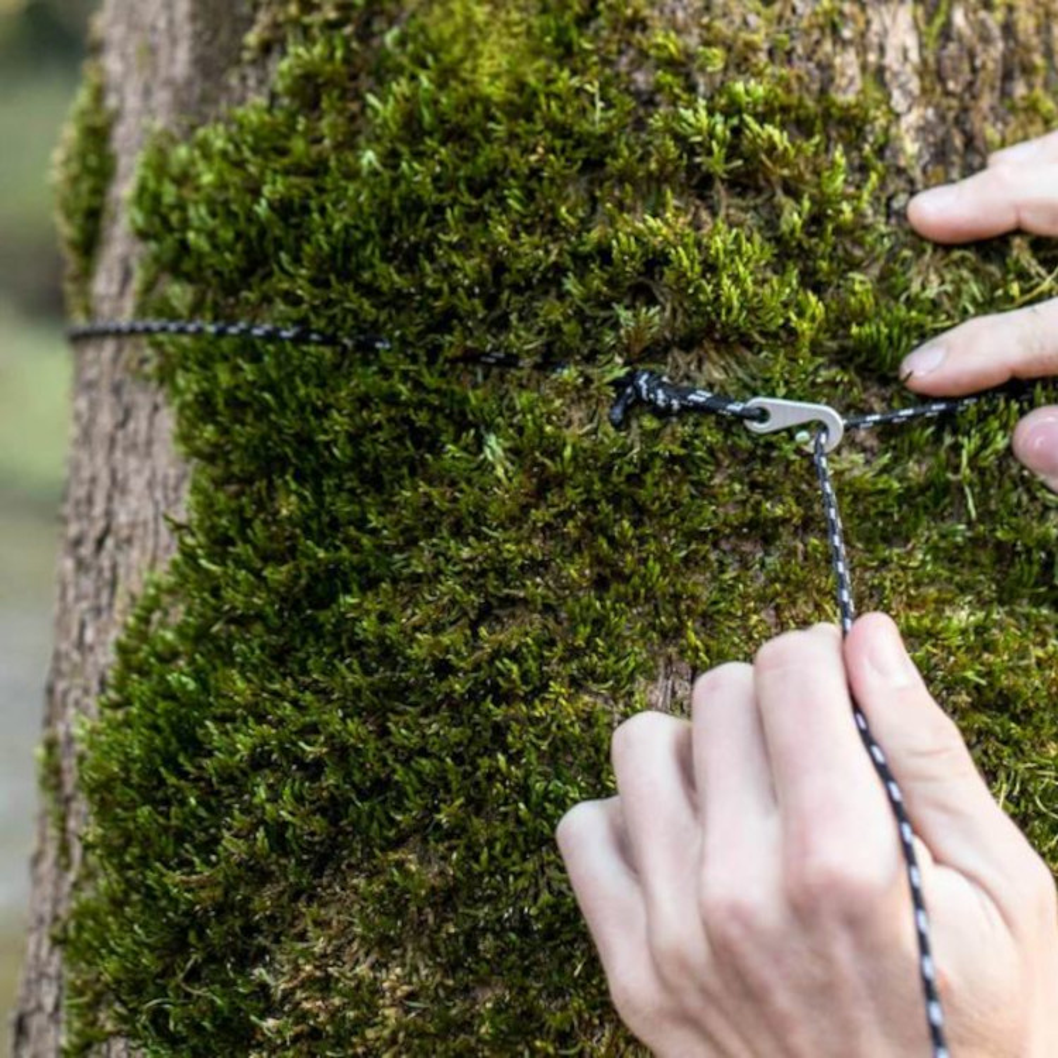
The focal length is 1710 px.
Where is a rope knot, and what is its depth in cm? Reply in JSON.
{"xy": [641, 394], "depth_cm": 42.5}
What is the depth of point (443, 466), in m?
0.429
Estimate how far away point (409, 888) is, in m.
0.406
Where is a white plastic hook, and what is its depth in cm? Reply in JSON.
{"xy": [797, 418], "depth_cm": 41.6}
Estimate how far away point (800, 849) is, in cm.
32.5
